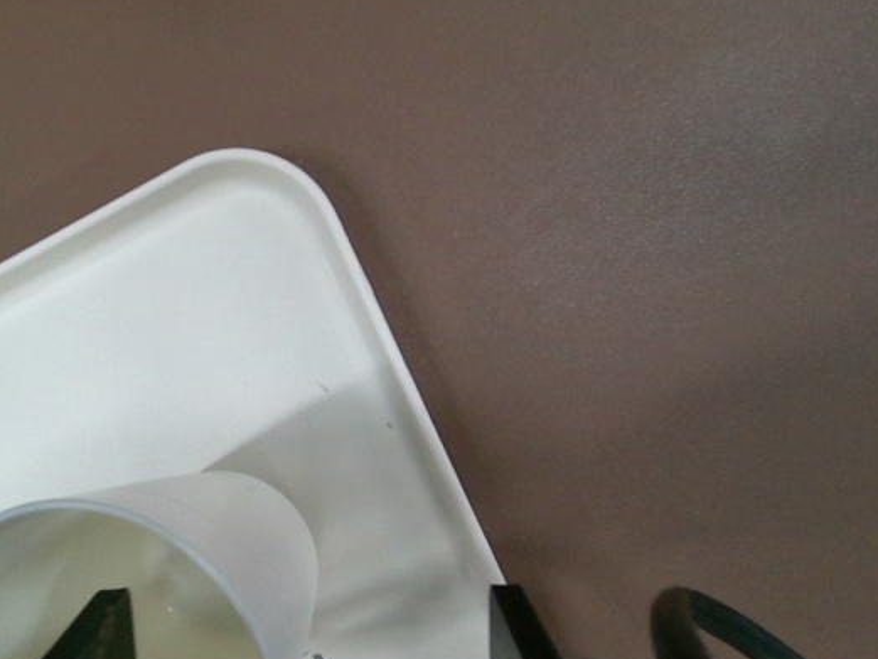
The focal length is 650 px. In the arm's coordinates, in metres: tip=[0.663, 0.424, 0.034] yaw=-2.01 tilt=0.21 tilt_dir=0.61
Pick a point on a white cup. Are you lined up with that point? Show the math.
White cup: pixel (211, 550)
Spot straight below the gripper: (309, 600)
Gap right in the picture ~ -0.011 m
Gap up in the picture ~ 0.023 m
Picture right, in the arm's axes = (cos(yaw), sin(yaw)) = (cos(-2.01), sin(-2.01)) = (-0.425, -0.905)
Picture up, in the arm's axes = (-sin(yaw), cos(yaw)) = (0.905, -0.425)
Move = gap right * picture right + gap up * picture up = -0.011 * (-0.425, -0.905) + 0.023 * (0.905, -0.425) = (0.025, 0.000) m
Target = tip + move = (0.663, 0.424) + (0.025, 0.000) = (0.688, 0.424) m
Length of the move = sqrt(0.025**2 + 0.000**2) = 0.025 m
Lined up (within 0.02 m)? 0.025 >= 0.02, so no
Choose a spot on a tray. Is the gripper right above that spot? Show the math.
Tray: pixel (198, 327)
Spot straight below the gripper: (309, 600)
Gap right in the picture ~ -0.042 m
Gap up in the picture ~ 0.071 m
Picture right, in the arm's axes = (cos(yaw), sin(yaw)) = (cos(-2.01), sin(-2.01)) = (-0.425, -0.905)
Picture up, in the arm's axes = (-sin(yaw), cos(yaw)) = (0.905, -0.425)
Move = gap right * picture right + gap up * picture up = -0.042 * (-0.425, -0.905) + 0.071 * (0.905, -0.425) = (0.082, 0.008) m
Target = tip + move = (0.663, 0.424) + (0.082, 0.008) = (0.745, 0.432) m
Length of the move = sqrt(0.082**2 + 0.008**2) = 0.082 m
Lined up (within 0.02 m)? 0.082 >= 0.02, so no
